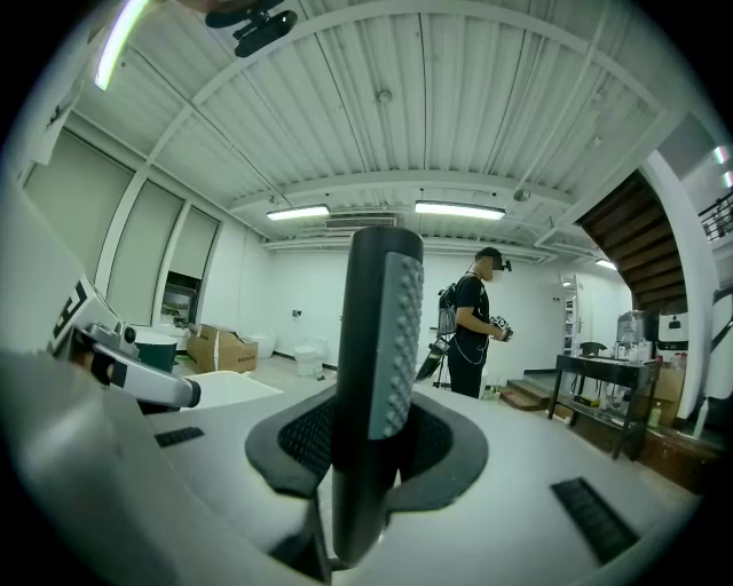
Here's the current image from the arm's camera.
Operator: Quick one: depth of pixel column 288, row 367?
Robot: Roughly 9.7ft.
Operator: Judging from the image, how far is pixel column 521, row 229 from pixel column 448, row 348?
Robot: Roughly 9.9ft.
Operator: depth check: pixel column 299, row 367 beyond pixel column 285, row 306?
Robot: No.
